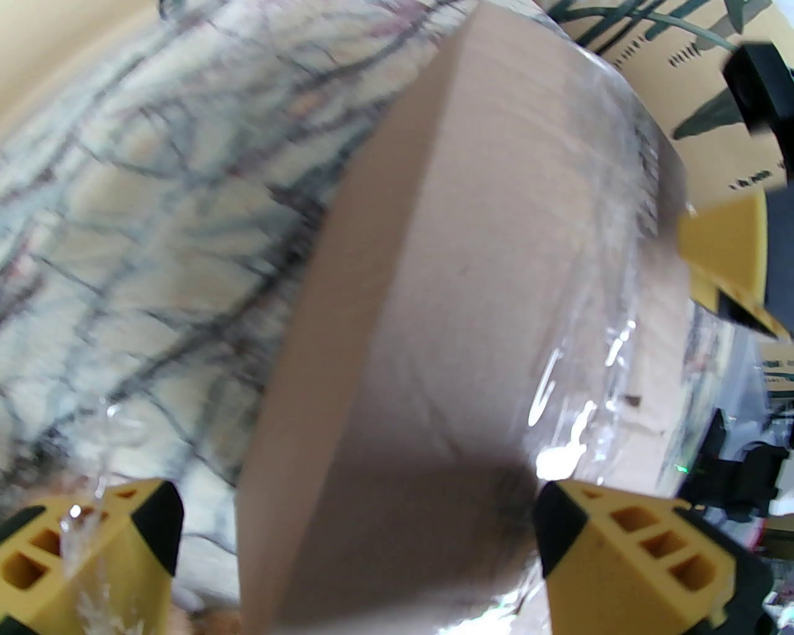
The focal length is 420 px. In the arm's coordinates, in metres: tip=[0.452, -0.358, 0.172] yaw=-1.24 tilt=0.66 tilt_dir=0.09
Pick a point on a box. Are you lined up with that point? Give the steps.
Box: at (387, 490)
Spot straight below the gripper: (338, 495)
Gap right in the picture ~ 0.009 m
Gap up in the picture ~ 0.003 m
Picture right, in the arm's axes = (cos(yaw), sin(yaw)) = (cos(-1.24), sin(-1.24)) = (0.325, -0.946)
Picture up, in the arm's axes = (-sin(yaw), cos(yaw)) = (0.946, 0.325)
Move = gap right * picture right + gap up * picture up = 0.009 * (0.325, -0.946) + 0.003 * (0.946, 0.325) = (0.006, -0.008) m
Target = tip + move = (0.452, -0.358) + (0.006, -0.008) = (0.458, -0.366) m
Length of the move = sqrt(0.006**2 + (-0.008)**2) = 0.010 m
Lined up (within 0.02 m)? 0.010 < 0.02, so yes
